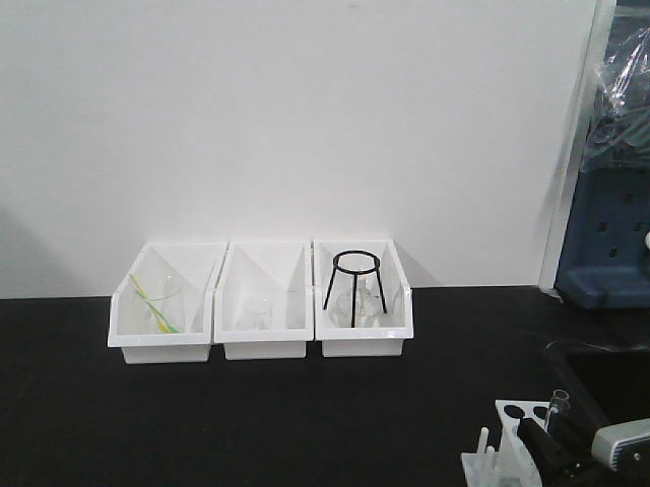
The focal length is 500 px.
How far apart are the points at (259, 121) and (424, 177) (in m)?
0.314
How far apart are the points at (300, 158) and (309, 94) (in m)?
0.113
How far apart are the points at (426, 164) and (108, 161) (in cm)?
57.0
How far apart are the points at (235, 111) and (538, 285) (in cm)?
69.2
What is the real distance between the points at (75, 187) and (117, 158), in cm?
9.4
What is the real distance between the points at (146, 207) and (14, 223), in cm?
24.3
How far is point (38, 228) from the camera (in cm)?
92.4
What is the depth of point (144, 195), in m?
0.912
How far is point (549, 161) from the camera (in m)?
0.925
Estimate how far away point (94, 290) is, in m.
0.990
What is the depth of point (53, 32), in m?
0.792
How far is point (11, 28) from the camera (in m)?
0.783
